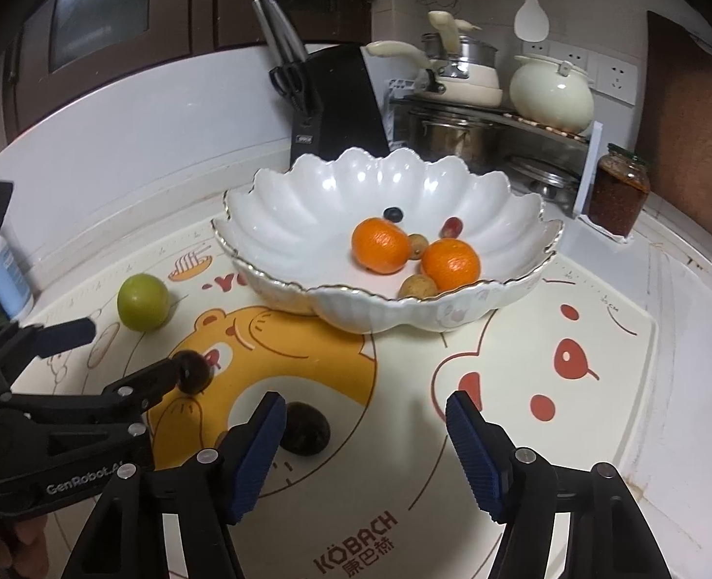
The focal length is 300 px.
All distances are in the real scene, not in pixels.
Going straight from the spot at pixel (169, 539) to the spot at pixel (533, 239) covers 13.0 inches.
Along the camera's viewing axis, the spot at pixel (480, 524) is 4.1 inches out.
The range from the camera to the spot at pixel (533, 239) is 8.7 inches.
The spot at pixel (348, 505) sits 4.6 inches from the camera.
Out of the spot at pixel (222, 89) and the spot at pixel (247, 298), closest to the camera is the spot at pixel (247, 298).
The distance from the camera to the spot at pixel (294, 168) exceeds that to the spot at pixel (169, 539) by 9.0 inches.
